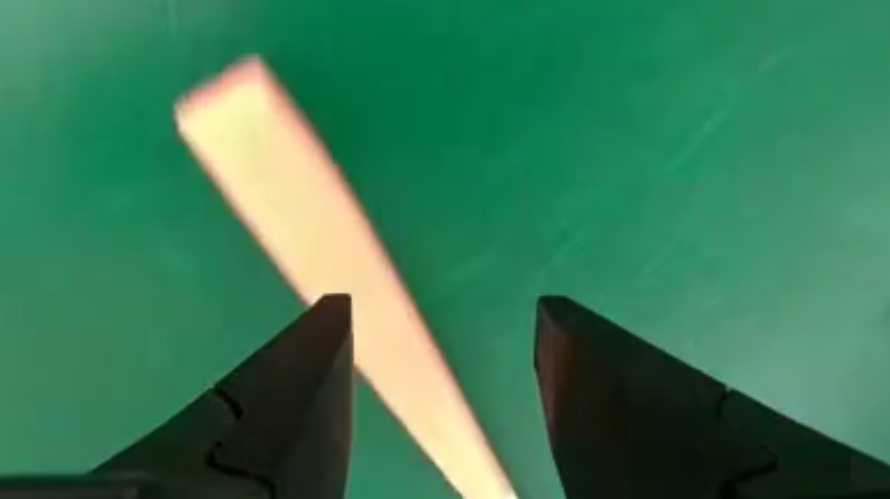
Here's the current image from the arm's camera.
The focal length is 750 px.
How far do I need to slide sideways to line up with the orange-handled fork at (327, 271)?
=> left by 2.1 centimeters
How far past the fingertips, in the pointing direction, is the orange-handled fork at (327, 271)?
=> 4.7 centimeters
